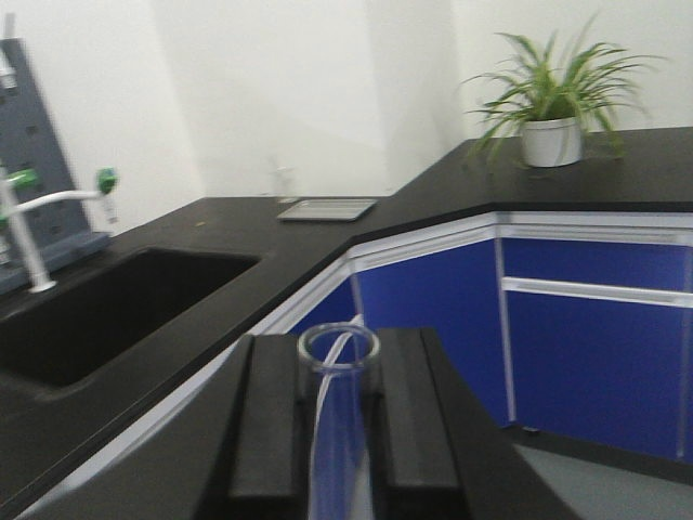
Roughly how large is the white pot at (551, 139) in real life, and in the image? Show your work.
Real span ≈ 12.5 cm
Endpoints: (549, 120), (554, 166)
Span in the image = sqrt((554 - 549)^2 + (166 - 120)^2) = 46 px
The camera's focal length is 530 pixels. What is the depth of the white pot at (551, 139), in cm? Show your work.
Distance from the camera = focal length * real span / span in the image = 530 * 12.5 / 46 = 144.0 cm
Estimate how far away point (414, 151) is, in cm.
156.9
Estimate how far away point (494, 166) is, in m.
1.554
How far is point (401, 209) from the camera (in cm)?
133.0
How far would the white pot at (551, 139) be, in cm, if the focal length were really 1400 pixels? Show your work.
Distance from the camera = focal length * real span / span in the image = 1400 * 12.5 / 46 = 380.4 cm
